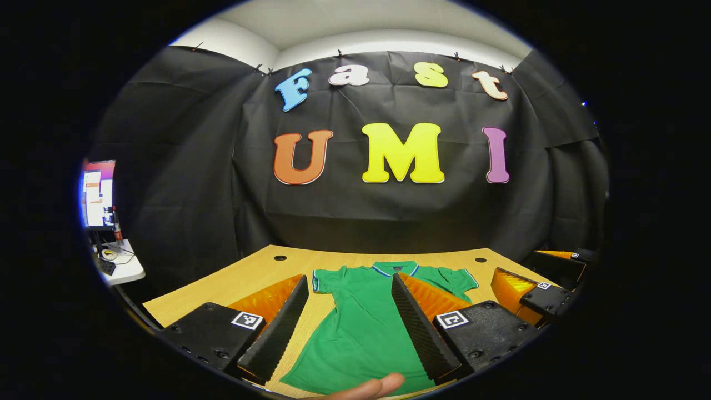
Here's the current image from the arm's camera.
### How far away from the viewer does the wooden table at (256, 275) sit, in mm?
456 millimetres

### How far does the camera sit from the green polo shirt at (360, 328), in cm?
26.9 centimetres

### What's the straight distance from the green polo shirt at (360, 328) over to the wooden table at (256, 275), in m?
0.369 metres

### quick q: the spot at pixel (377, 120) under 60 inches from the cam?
yes

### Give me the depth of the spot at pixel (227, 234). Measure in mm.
726 millimetres

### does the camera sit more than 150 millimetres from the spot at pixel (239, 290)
yes

